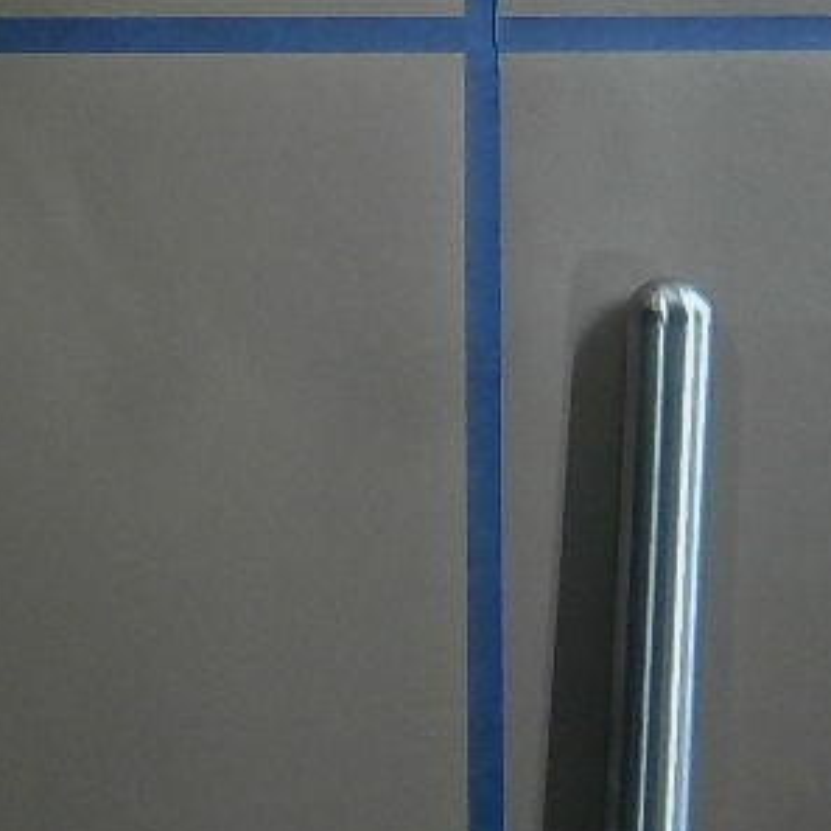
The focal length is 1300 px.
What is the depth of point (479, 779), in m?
0.36
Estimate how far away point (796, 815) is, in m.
0.37
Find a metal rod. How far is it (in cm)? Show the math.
Location: (667, 331)
Endpoints: (619, 586), (697, 589)
Span in the image = √((697 - 619)² + (589 - 586)²) = 78 px
True span ≈ 2.1 cm
Depth = focal length × true span / span in the image = 1300 × 2.1 / 78 = 35.0 cm
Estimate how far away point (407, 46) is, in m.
0.36
